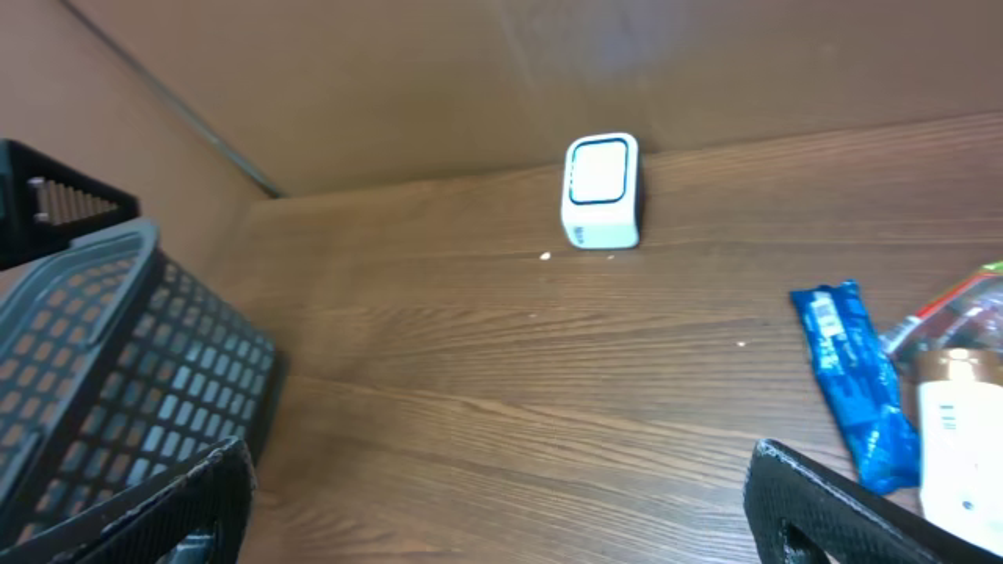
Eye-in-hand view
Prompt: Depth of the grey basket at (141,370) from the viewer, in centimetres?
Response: 56.0 centimetres.

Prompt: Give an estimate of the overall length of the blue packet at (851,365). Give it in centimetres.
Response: 18.1 centimetres.

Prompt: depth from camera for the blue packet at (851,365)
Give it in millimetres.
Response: Roughly 437 millimetres.

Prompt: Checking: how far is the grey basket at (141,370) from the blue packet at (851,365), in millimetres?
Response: My estimate is 713 millimetres.

